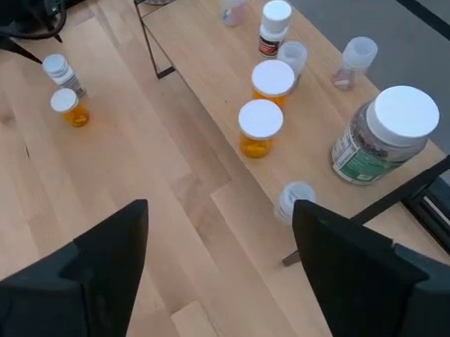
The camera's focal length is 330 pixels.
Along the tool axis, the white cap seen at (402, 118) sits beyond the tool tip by 17 cm.
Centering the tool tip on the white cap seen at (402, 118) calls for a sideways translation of 17 cm to the right.
